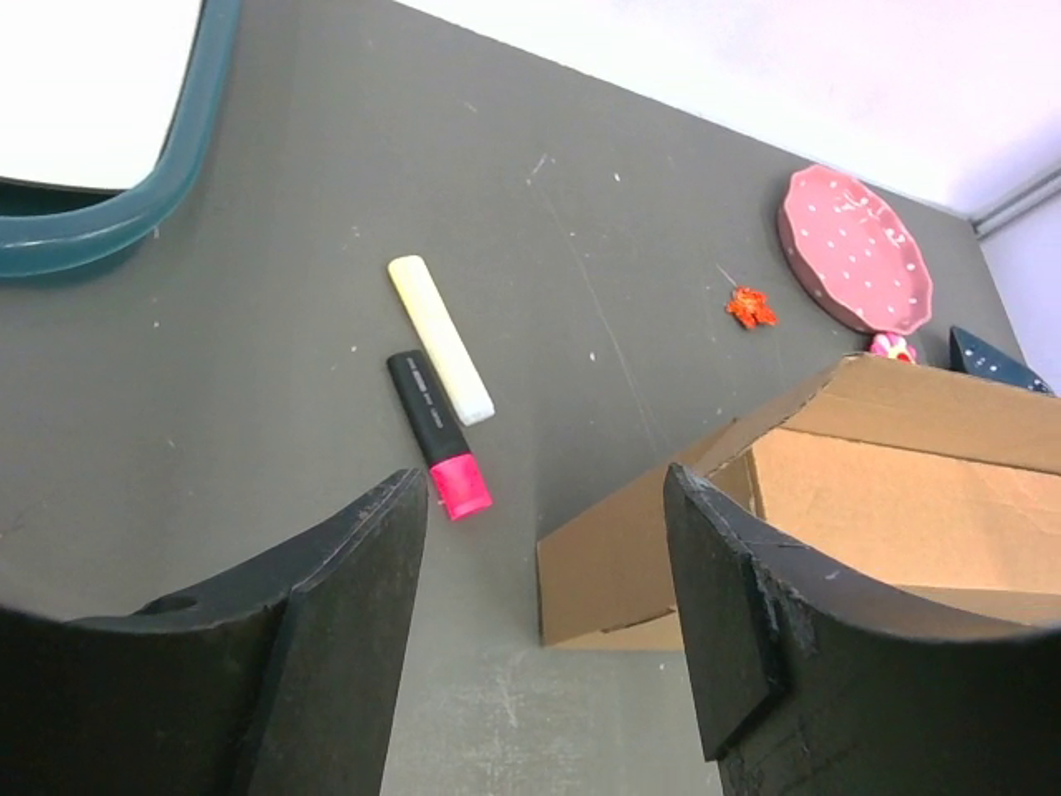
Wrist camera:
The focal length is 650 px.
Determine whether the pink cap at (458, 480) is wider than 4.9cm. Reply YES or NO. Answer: NO.
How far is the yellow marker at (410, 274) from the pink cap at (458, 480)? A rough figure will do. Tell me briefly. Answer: The estimated distance from the pink cap at (458, 480) to the yellow marker at (410, 274) is 13cm.
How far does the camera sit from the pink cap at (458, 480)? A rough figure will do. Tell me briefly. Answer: The pink cap at (458, 480) is at a depth of 37cm.
